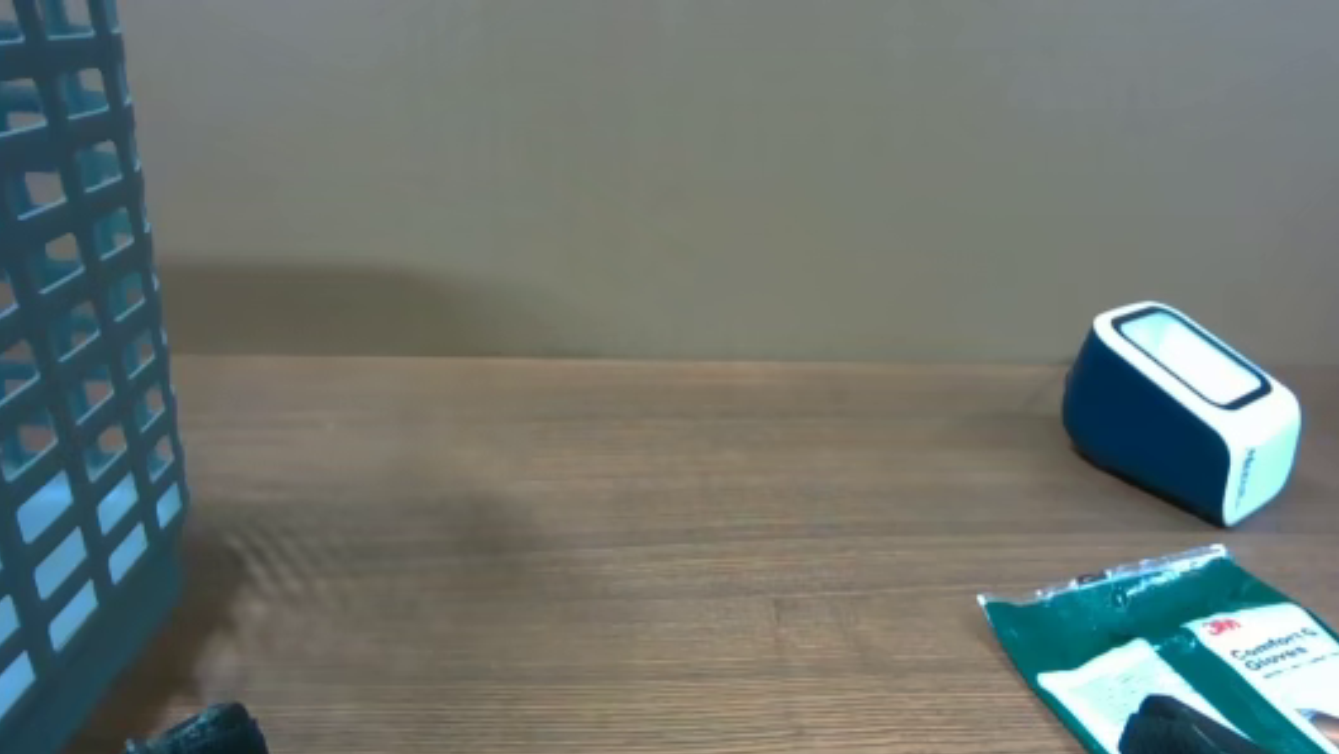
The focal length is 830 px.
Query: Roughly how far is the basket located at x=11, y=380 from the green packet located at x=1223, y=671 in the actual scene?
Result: Roughly 445 mm.
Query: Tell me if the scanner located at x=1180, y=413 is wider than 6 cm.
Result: Yes.
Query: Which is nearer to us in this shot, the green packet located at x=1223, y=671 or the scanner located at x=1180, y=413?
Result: The green packet.
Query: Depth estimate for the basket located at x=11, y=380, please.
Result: Roughly 249 mm.
